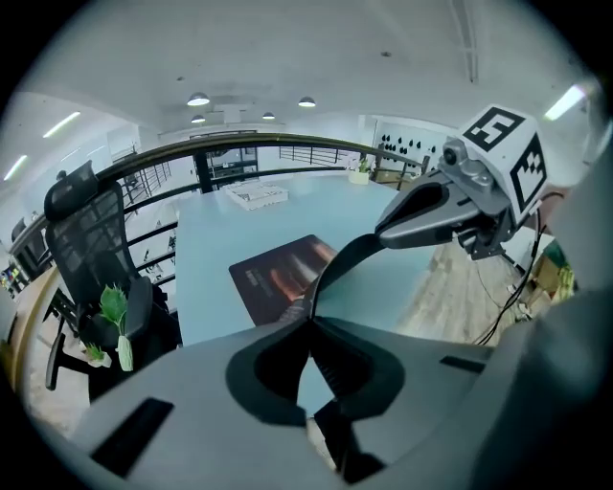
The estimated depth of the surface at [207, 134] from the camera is 446.5 centimetres.
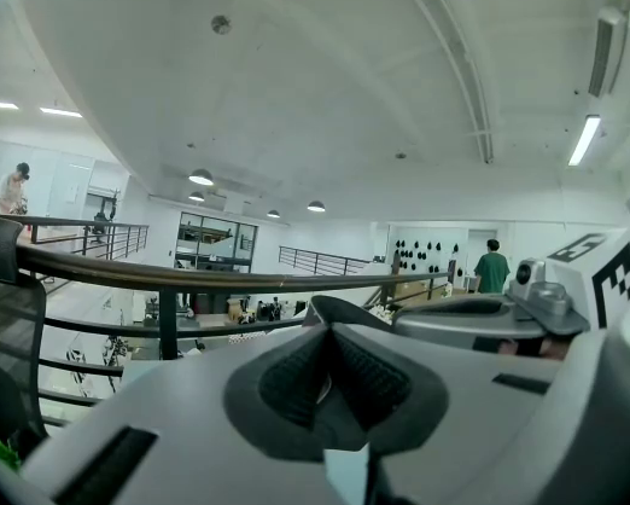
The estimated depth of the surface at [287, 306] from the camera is 675.4 centimetres.
